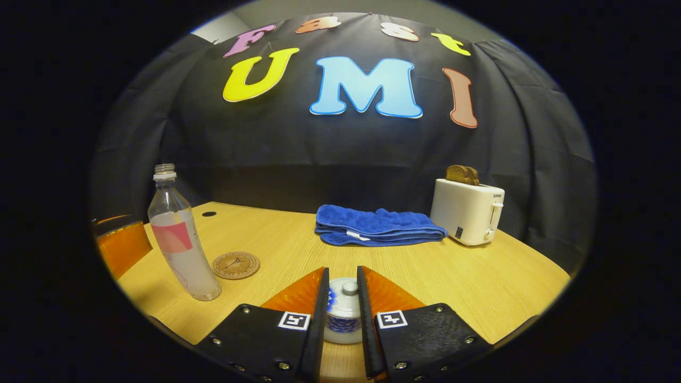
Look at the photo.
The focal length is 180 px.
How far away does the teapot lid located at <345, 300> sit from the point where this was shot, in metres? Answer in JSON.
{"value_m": 0.107}

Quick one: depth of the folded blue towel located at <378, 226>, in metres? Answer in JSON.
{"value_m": 0.412}

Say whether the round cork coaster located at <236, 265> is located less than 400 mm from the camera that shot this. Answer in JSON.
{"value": true}

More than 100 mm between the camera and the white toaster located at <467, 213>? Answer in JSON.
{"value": true}

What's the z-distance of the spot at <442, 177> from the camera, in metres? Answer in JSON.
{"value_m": 0.541}

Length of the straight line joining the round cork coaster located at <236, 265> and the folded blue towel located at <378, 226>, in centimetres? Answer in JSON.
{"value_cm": 33.1}

